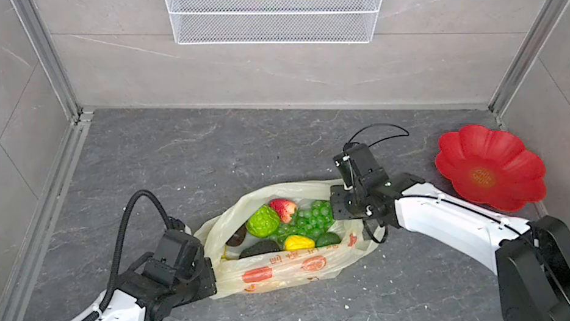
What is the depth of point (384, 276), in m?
0.928
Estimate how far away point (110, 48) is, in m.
1.112
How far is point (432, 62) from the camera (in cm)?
115.2
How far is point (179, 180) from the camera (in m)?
1.086
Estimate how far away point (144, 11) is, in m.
1.038
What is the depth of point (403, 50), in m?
1.122
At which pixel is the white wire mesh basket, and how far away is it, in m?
(208, 8), 0.902 m
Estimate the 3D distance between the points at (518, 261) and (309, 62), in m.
0.776
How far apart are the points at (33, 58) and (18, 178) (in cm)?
29.4
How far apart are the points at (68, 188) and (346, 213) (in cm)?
66.7
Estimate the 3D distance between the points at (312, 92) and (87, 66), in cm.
60.0
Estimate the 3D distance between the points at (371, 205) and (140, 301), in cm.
36.1
